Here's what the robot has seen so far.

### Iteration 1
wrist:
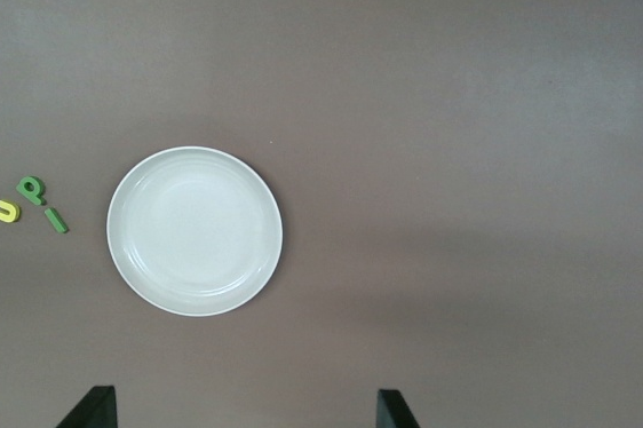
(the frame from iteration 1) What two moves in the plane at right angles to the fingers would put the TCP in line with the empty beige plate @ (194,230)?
Shift 8.6 cm to the left and 2.6 cm up.

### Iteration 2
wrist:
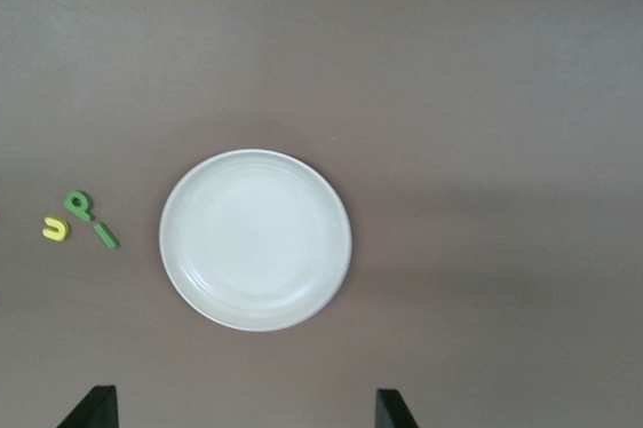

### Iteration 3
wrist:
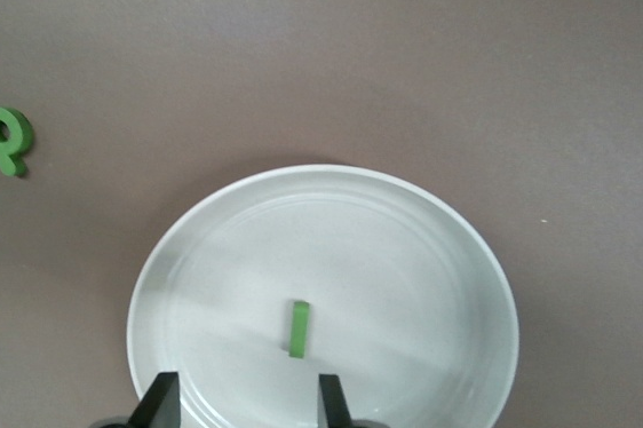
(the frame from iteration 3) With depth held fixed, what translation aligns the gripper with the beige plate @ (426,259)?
Move the gripper 8.6 cm to the right and 4.1 cm up.
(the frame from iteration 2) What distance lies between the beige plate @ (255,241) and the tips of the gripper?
32.5 cm from the fingertips.
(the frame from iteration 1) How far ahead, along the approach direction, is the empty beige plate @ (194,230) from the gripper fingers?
The empty beige plate @ (194,230) is 36.6 cm ahead.
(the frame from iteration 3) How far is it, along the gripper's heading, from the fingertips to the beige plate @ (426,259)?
It's 6.6 cm.
